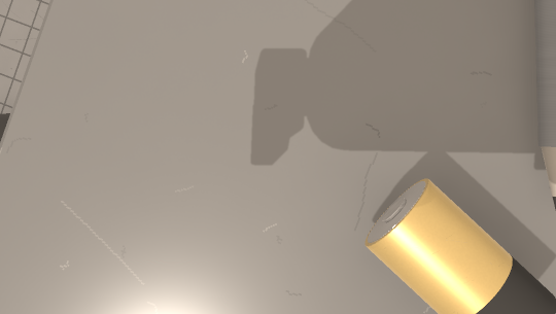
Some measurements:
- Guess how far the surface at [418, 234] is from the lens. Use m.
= 0.223
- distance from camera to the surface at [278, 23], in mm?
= 252
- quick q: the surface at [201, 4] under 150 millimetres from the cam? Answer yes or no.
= no
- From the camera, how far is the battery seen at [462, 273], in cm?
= 22.4
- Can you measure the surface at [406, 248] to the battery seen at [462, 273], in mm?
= 20
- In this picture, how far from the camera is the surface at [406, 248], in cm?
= 22.5
